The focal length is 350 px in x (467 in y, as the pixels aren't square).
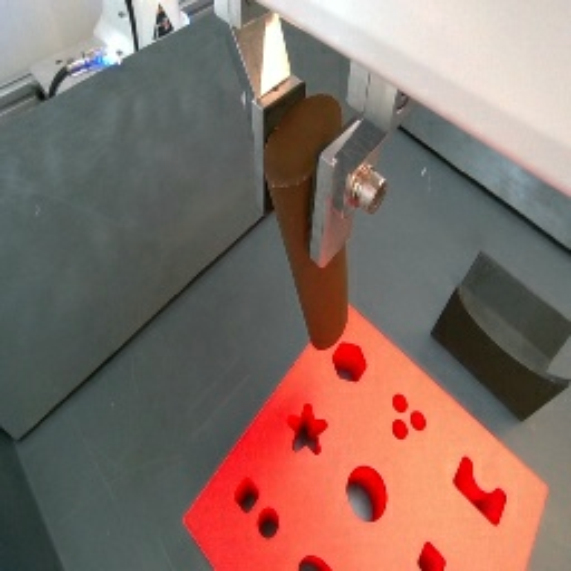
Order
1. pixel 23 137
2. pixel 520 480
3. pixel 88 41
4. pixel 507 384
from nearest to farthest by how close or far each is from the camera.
pixel 520 480 → pixel 23 137 → pixel 507 384 → pixel 88 41

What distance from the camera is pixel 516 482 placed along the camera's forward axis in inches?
12.18

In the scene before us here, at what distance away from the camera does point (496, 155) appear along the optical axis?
53.2 centimetres

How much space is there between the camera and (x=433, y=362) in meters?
0.415

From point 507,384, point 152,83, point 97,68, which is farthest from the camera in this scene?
point 97,68

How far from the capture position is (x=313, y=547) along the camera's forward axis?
0.933 feet

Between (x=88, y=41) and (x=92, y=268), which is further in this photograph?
(x=88, y=41)

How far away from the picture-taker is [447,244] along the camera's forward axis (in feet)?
1.629

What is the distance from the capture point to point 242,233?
0.485m

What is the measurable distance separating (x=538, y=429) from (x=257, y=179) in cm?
40.5

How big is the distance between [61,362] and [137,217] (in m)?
0.145

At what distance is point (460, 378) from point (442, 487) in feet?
0.434

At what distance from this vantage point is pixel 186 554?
32.3 cm

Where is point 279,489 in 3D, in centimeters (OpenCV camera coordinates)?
(0.1, 13.2, 30.4)

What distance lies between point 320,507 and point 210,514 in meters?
0.093

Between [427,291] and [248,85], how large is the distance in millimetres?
396

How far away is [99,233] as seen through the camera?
1.273 feet

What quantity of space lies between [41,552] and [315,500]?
24.6 cm

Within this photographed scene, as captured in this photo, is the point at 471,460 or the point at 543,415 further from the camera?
the point at 543,415

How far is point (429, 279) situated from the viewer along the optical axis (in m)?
0.468

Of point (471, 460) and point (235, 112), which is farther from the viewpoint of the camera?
point (235, 112)

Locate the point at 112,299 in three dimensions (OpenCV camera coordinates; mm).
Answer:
(-191, 11, 400)

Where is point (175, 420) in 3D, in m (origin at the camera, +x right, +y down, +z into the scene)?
(-0.113, 0.108, 0.378)
